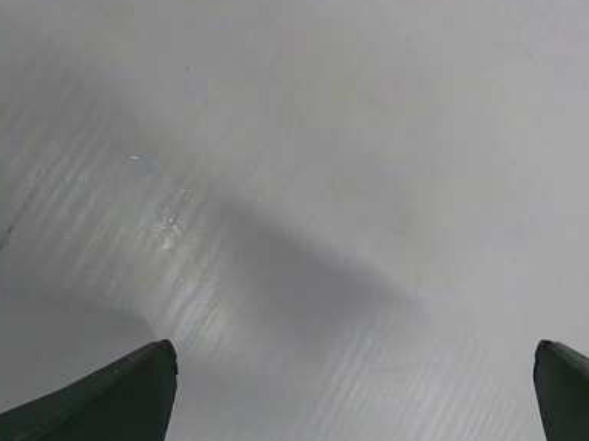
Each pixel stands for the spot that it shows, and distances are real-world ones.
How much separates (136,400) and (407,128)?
112 millimetres

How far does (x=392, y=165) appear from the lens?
0.186 metres

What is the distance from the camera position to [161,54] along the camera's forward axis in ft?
0.539

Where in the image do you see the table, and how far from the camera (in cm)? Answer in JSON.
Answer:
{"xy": [511, 122], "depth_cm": 20.1}

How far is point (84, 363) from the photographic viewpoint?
15.9 centimetres

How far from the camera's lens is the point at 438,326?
7.55 inches

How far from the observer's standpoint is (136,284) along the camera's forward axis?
162 mm

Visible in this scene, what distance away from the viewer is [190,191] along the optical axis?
0.167 metres

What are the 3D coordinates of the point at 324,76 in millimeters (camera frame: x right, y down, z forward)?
(8, -41, 179)

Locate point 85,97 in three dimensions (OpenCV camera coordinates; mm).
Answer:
(-51, -29, 158)

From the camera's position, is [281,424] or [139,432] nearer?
[139,432]

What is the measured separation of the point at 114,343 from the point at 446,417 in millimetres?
108

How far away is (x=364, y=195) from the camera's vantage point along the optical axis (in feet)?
0.601

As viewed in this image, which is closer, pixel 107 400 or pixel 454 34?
pixel 107 400

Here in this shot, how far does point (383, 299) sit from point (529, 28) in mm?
104

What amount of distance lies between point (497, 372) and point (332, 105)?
0.105 meters

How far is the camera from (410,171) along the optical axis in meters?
0.188

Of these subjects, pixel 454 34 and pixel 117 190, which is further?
pixel 454 34
